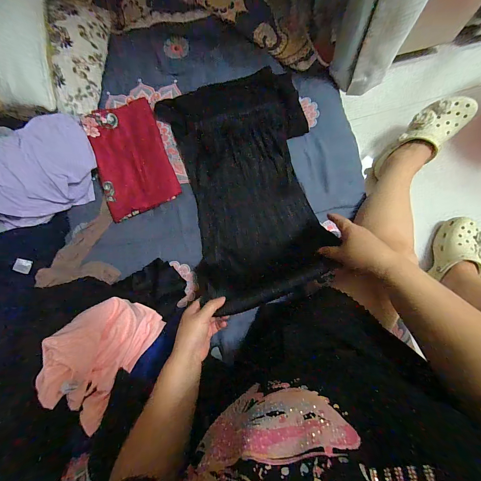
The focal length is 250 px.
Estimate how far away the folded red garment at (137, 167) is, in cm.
63.1
